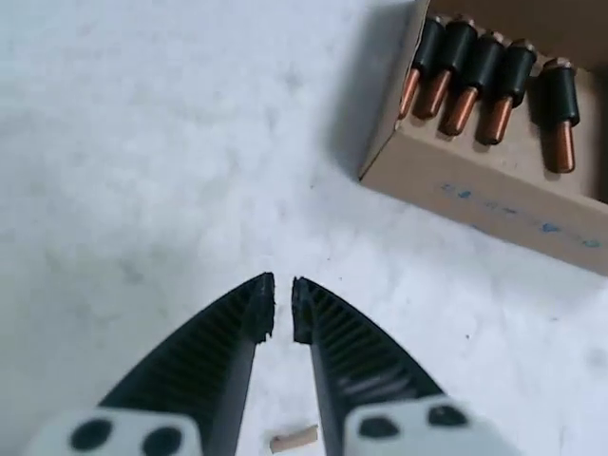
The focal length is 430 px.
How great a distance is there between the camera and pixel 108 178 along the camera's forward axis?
0.686 feet

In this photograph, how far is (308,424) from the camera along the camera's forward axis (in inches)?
7.21

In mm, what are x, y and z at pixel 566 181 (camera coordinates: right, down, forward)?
(145, -27, 246)

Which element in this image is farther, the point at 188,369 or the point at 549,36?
the point at 549,36

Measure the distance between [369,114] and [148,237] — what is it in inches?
5.39

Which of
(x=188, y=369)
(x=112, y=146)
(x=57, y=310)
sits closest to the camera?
(x=188, y=369)

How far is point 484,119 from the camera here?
25.0cm

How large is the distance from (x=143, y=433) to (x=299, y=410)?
12.0 cm

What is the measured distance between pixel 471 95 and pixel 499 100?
0.062ft

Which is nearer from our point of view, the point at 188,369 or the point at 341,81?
the point at 188,369

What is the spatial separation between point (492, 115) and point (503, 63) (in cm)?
3.4

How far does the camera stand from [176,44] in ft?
0.80

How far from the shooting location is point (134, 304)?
19.0cm

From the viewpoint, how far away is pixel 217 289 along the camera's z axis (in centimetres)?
19.7

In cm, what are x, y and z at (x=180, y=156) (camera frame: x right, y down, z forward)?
(-6.8, -3.7, 21.9)

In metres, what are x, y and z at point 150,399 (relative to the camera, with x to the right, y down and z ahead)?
(-0.032, 0.033, 0.084)

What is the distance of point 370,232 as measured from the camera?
0.717 feet

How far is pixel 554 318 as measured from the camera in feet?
0.71

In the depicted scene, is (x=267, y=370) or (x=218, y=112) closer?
(x=267, y=370)

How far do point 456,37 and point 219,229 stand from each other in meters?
0.17

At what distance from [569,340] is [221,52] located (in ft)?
0.79

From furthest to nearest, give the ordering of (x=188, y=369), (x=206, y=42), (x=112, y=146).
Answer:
(x=206, y=42), (x=112, y=146), (x=188, y=369)

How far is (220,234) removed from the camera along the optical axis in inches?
8.15
